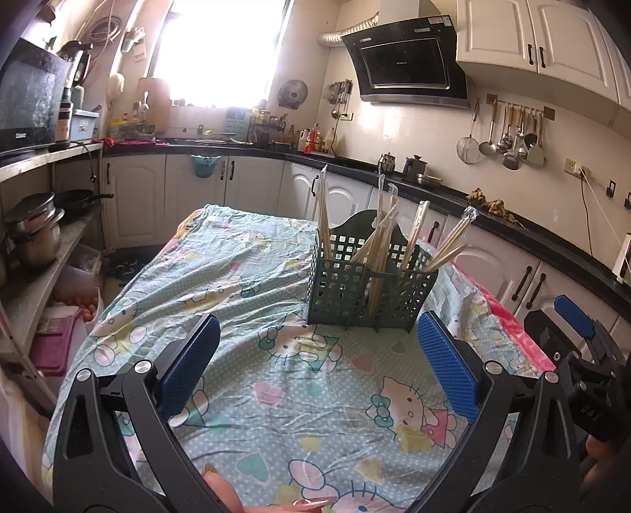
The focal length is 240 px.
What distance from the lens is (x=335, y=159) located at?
1.31 meters

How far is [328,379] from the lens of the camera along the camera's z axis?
0.25 m

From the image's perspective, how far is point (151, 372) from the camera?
56mm

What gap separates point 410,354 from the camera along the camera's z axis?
1.002ft

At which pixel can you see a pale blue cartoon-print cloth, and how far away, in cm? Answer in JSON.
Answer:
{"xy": [275, 379], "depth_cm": 23.6}

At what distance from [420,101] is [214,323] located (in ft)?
5.51

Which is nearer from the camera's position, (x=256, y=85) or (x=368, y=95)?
(x=368, y=95)

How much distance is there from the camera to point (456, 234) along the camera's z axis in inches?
10.68

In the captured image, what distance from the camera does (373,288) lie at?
0.32 meters

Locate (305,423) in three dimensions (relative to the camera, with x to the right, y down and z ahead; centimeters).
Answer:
(-0.9, 16.6, 19.2)

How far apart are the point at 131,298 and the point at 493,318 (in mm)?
669

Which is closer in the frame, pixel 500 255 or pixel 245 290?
pixel 245 290

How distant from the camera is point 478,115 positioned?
1000mm

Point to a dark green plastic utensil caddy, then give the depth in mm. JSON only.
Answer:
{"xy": [371, 290], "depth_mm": 323}

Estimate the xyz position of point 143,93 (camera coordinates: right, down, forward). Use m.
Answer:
(-1.142, -1.048, 1.051)

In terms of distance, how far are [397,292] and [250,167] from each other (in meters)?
1.44

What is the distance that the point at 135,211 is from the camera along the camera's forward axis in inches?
45.98

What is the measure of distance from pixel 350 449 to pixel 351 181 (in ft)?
3.73

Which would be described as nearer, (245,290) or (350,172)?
(245,290)
